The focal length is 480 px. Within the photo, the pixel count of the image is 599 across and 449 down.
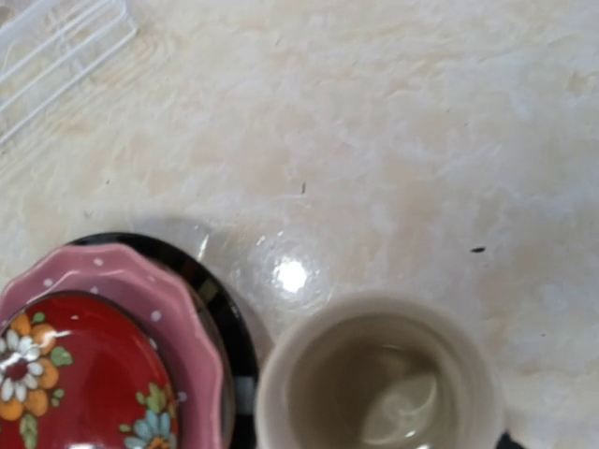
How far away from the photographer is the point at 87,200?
382mm

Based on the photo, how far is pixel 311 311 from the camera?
32.0 cm

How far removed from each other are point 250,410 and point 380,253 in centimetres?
13.4

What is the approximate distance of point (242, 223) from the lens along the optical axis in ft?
1.15

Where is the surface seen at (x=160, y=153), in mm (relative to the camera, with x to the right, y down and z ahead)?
(-110, -58, 381)

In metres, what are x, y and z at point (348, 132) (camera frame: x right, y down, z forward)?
(0.040, -0.069, 0.354)

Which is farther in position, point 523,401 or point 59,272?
point 59,272

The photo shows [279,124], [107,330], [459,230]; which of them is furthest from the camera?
[279,124]

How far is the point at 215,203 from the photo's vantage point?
14.09 inches

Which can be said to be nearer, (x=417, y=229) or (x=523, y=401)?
(x=523, y=401)

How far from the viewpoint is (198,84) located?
0.39 metres

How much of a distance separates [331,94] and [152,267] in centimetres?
19.3

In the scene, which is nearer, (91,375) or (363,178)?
(91,375)

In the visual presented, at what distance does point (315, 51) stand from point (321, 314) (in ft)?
0.87

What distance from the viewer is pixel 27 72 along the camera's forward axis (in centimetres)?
44.5

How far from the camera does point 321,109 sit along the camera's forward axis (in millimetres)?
364

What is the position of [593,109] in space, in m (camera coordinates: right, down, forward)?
(0.228, -0.087, 0.323)

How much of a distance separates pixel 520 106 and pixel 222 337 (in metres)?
0.27

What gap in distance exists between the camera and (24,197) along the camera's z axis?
0.40 meters

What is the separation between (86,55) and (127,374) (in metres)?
0.32

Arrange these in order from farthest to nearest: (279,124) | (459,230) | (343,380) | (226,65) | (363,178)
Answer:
(226,65)
(279,124)
(363,178)
(459,230)
(343,380)

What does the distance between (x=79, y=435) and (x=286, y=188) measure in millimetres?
220

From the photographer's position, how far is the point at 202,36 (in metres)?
0.41
